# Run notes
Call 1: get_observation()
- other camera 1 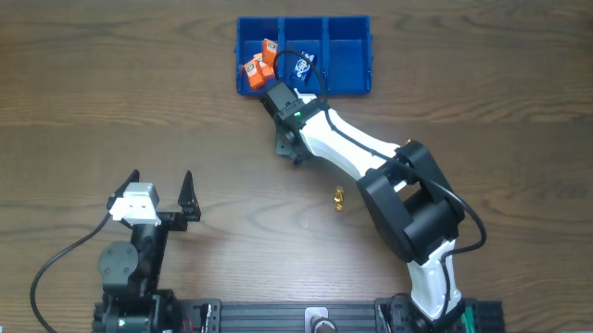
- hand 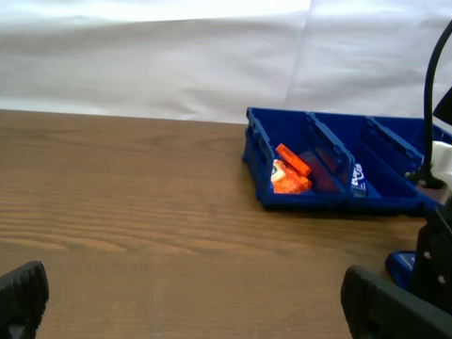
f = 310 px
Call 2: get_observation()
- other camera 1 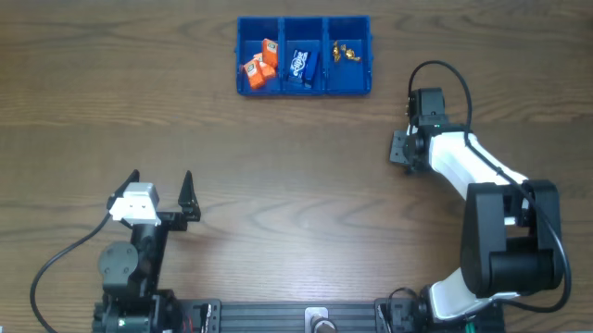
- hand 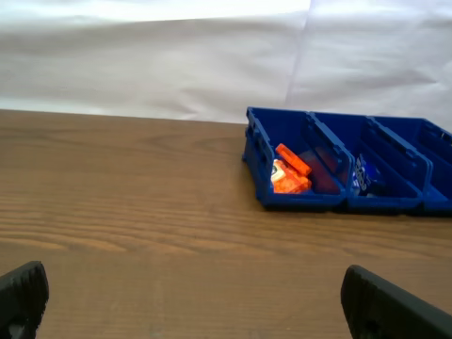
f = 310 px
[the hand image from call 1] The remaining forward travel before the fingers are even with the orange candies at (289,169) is 31.4 cm.
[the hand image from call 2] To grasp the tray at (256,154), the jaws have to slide right.
